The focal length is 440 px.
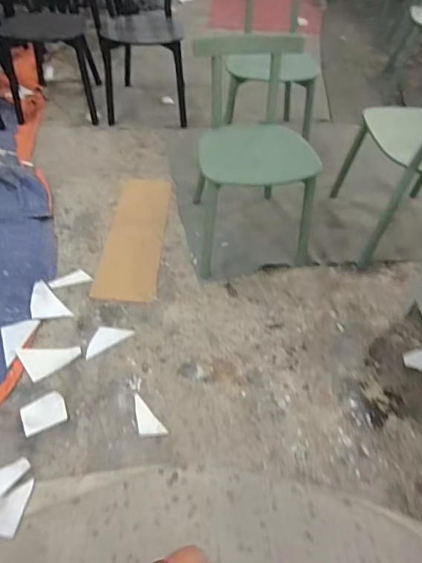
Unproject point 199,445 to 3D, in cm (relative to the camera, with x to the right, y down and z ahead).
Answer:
(-3.7, 52.0, 138.8)

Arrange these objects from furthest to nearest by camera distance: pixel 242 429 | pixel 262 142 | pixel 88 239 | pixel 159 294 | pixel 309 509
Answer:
pixel 88 239, pixel 159 294, pixel 262 142, pixel 242 429, pixel 309 509

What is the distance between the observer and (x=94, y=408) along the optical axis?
57.58 inches

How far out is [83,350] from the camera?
1.597 meters

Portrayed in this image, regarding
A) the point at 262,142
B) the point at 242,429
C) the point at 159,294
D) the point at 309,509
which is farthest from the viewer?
the point at 159,294

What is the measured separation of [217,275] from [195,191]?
0.488 meters

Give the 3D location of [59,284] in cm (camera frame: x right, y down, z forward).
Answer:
(-61.9, 1.4, 178.8)

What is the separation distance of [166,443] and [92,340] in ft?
1.596

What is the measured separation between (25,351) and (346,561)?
122.3 cm

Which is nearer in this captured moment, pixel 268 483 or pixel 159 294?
pixel 268 483

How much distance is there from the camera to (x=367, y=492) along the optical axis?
131.9 centimetres

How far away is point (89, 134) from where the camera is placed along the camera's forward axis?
8.090ft

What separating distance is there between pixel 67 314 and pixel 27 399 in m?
0.358

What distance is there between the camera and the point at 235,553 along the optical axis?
47.35 inches

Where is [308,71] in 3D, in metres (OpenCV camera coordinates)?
(0.448, -0.963, 2.005)

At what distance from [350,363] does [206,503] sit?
69.7 centimetres

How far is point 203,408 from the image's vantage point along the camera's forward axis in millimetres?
1479

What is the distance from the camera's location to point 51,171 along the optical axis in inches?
87.58

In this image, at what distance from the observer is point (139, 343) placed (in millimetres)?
1633

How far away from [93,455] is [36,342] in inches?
19.32

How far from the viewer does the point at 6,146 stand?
2.350 metres

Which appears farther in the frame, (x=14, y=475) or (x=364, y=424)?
(x=364, y=424)

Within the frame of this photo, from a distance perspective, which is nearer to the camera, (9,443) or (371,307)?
(9,443)
